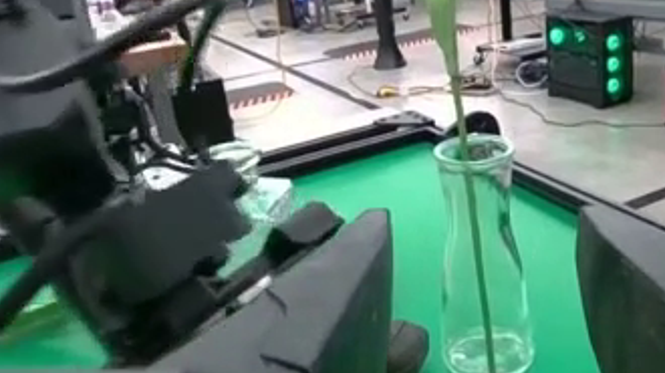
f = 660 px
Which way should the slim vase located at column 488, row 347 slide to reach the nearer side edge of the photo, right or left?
right
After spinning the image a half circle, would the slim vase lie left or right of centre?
left
